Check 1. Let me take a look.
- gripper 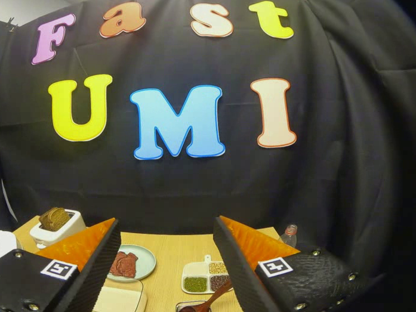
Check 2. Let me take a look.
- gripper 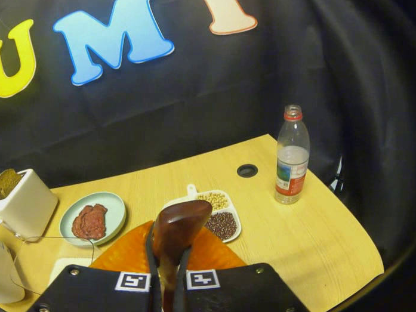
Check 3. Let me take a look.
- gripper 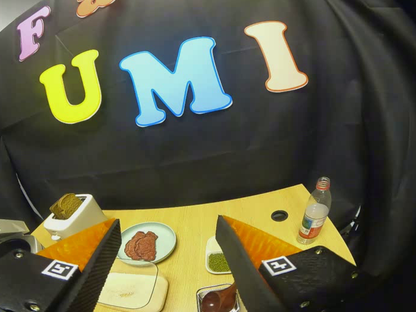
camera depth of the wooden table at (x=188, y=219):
24.4 inches
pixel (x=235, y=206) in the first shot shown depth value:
29.9 inches
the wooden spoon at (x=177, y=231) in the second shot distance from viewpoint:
3.5 inches
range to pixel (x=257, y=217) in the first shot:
30.7 inches
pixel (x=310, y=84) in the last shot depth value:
23.3 inches
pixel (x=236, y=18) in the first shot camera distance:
25.1 inches
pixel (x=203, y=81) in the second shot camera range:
21.1 inches
